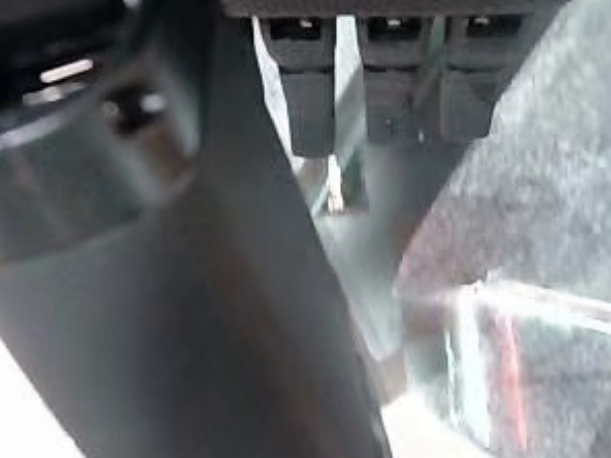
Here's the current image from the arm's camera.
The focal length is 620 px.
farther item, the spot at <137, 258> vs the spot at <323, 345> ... spot at <323, 345>
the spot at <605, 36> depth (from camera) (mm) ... 561
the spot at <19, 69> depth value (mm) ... 62
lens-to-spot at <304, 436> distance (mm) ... 93
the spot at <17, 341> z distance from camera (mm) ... 74
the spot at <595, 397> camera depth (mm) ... 613
